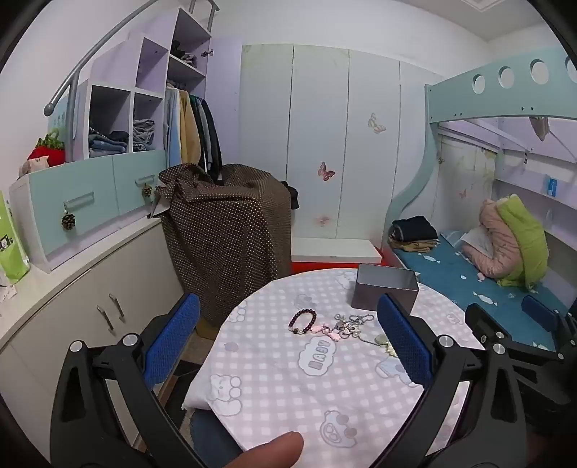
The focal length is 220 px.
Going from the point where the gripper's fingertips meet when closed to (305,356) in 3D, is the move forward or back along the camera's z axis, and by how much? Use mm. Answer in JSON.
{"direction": "forward", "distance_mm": 207}

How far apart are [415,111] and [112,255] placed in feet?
6.354

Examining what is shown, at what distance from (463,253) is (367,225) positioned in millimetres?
803

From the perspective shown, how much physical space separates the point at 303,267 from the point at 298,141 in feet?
2.769

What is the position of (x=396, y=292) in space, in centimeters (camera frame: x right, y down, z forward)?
(22.4, 12.7, 41.1)

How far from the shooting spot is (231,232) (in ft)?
2.801

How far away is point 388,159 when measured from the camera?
55.99 inches

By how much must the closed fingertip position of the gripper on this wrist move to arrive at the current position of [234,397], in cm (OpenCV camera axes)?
(-7.9, 21.0, 12.0)

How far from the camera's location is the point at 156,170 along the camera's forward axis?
0.871 meters

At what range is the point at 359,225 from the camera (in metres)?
1.608

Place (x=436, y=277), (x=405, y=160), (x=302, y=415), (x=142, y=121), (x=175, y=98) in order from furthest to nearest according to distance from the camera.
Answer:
(x=405, y=160) → (x=436, y=277) → (x=175, y=98) → (x=142, y=121) → (x=302, y=415)

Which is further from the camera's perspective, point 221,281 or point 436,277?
point 436,277

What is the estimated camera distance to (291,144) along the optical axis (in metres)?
1.439

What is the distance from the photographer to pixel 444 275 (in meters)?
1.043

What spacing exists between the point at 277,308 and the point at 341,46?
1699mm

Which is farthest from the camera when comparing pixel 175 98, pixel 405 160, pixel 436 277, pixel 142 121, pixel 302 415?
pixel 405 160

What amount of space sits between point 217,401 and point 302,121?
60.08 inches

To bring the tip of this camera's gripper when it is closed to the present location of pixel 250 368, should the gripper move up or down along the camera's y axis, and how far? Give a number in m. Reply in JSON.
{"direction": "down", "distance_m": 0.188}

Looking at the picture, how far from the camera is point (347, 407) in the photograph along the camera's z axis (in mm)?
235

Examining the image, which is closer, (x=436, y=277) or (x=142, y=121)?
(x=142, y=121)

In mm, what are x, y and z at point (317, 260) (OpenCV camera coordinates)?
(180, 179, 1381)

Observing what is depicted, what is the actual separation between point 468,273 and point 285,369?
133.9 centimetres

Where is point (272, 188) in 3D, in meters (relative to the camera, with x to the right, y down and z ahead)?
(-0.080, -0.206, 1.050)

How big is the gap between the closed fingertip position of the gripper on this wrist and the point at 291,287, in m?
0.418

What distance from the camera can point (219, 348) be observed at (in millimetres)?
342

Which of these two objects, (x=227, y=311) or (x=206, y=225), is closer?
(x=206, y=225)

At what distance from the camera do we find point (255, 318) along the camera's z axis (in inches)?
16.75
